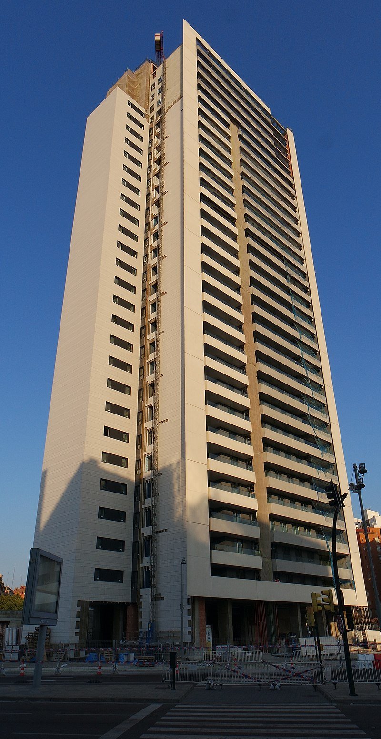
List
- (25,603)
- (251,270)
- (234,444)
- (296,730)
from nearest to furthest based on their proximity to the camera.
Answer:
(296,730), (25,603), (234,444), (251,270)

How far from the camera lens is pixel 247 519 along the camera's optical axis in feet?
164

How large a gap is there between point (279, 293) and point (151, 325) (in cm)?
2119

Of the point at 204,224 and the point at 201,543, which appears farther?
the point at 204,224

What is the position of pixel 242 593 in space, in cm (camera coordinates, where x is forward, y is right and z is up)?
(4566, 462, -1985)

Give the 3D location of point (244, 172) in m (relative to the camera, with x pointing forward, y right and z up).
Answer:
(73.00, 7.65, 27.90)

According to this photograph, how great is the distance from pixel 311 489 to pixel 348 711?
4766 cm

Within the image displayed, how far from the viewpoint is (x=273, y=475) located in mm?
57375

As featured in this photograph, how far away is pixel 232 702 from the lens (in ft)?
56.3

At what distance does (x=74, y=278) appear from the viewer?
2365 inches

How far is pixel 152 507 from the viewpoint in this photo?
46.6 metres

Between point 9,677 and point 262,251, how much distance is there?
5625 cm

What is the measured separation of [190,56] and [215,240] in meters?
28.1

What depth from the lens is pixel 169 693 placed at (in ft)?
60.8

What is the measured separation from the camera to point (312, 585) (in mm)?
55719

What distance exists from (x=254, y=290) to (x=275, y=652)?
39.6 meters

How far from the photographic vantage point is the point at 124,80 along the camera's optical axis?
2977 inches

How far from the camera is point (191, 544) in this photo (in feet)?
139

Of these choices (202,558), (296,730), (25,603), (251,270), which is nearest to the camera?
(296,730)

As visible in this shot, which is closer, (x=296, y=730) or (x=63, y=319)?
(x=296, y=730)

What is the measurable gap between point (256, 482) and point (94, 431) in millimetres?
17429

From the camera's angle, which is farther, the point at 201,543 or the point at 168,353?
the point at 168,353

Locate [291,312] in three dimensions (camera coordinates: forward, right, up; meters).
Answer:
(71.12, 13.95, 7.88)
